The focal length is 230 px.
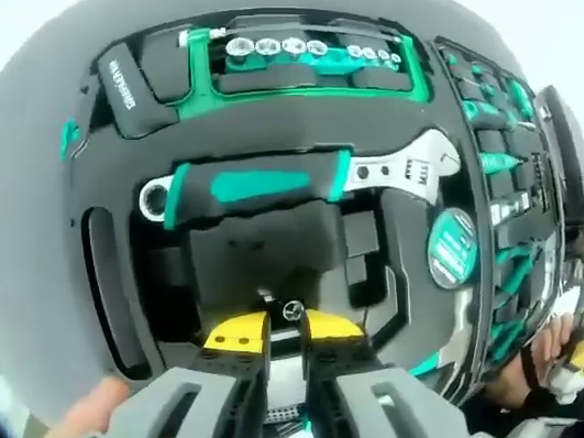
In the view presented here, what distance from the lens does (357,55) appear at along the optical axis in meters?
0.12

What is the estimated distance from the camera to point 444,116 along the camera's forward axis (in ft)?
0.41

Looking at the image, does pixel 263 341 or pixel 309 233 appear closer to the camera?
pixel 263 341

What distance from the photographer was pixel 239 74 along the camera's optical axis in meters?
0.10

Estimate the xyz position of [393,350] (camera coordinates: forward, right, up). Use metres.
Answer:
(0.109, 0.058, -0.076)

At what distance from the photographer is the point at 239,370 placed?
0.06 meters

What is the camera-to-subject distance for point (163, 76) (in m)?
0.10

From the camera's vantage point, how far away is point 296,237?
0.344 ft

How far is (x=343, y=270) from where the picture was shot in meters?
0.11

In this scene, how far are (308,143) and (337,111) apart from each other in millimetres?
26

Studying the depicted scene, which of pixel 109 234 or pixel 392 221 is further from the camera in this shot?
pixel 392 221

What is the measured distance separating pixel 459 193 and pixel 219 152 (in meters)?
0.14

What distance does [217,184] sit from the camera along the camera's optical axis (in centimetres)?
10.0

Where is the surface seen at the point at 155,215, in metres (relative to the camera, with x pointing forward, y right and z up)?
(0.093, -0.062, 0.001)

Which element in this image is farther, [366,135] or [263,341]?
[366,135]

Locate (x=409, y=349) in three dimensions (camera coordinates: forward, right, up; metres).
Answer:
(0.112, 0.071, -0.080)

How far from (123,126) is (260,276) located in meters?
0.10

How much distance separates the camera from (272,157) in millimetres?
103

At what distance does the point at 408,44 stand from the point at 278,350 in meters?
0.23

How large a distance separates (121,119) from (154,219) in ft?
0.19

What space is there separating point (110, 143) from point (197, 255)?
0.08 meters
